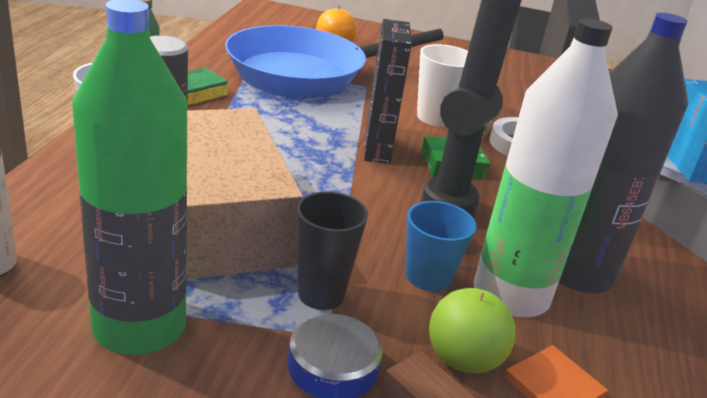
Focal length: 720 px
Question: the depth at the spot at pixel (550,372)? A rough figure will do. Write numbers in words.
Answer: seventy centimetres

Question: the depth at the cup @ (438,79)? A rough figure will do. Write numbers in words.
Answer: one hundred eleven centimetres

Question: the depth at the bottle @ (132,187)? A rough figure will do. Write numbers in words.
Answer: fifty-seven centimetres

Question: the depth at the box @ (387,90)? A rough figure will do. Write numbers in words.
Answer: ninety-seven centimetres

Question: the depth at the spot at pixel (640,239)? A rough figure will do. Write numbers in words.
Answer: ninety-four centimetres

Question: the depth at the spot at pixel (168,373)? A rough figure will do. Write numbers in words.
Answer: sixty-five centimetres

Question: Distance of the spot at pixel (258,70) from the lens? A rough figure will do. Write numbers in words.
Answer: one hundred fourteen centimetres

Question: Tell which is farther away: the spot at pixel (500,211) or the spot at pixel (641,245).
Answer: the spot at pixel (641,245)

